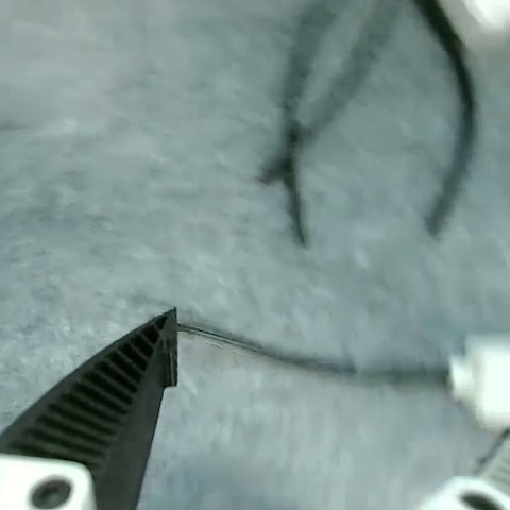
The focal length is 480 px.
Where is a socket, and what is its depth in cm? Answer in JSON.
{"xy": [495, 380], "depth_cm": 18.0}
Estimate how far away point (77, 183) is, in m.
0.212
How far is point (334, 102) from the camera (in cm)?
19.6
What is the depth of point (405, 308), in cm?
19.9
